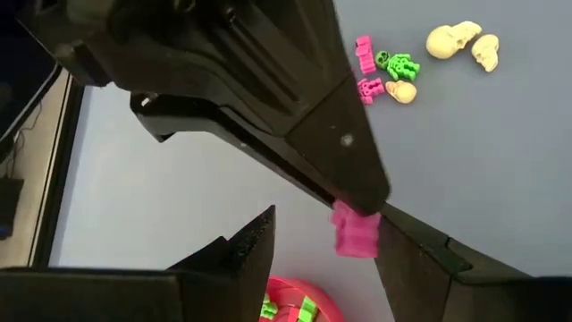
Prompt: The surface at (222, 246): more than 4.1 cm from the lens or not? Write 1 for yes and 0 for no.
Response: 1

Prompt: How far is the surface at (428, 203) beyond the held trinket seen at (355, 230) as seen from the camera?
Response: 11.8 cm behind.

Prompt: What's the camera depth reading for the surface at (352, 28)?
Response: Approximately 25.5 cm.

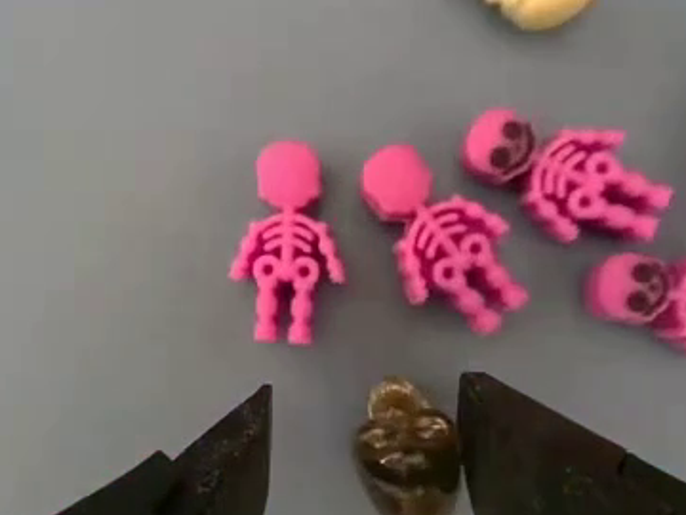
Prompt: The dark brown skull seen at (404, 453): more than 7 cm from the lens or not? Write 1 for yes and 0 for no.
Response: 1

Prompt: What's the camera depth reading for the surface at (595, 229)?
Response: Approximately 11.2 cm.

